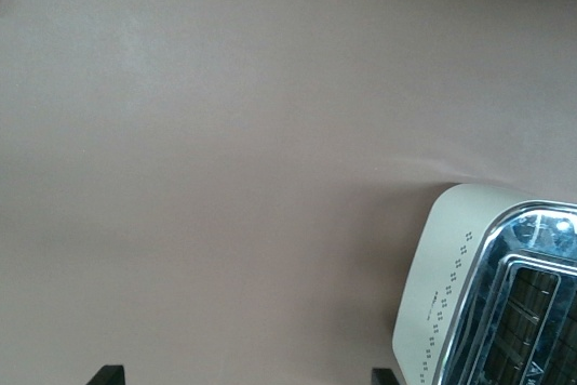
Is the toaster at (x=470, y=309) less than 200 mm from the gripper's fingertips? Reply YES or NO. NO.
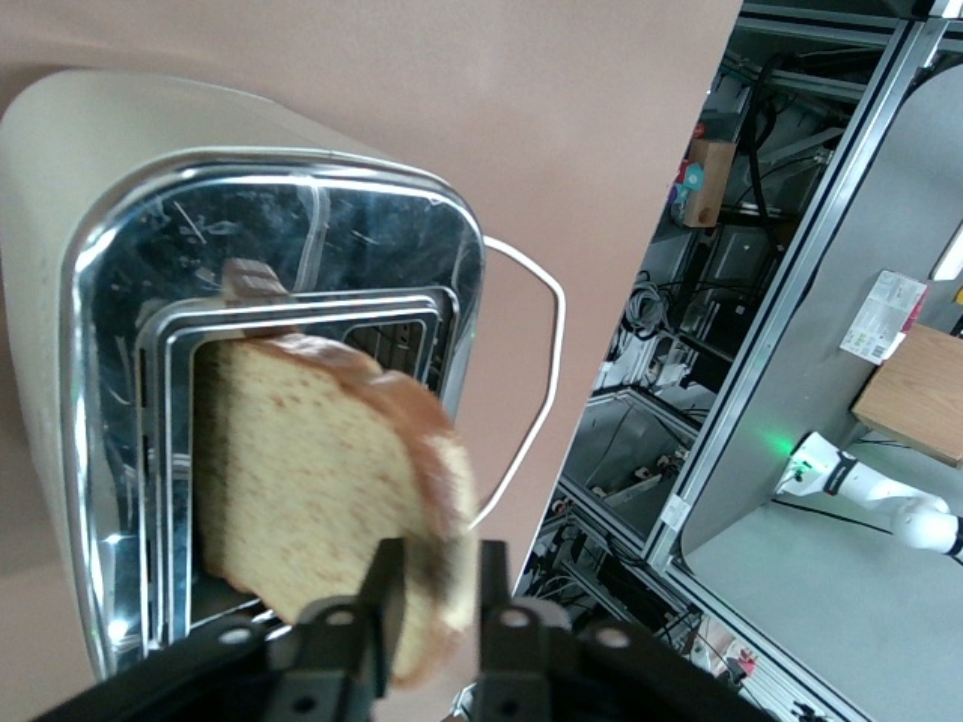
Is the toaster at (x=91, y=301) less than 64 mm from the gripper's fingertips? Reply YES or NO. NO.
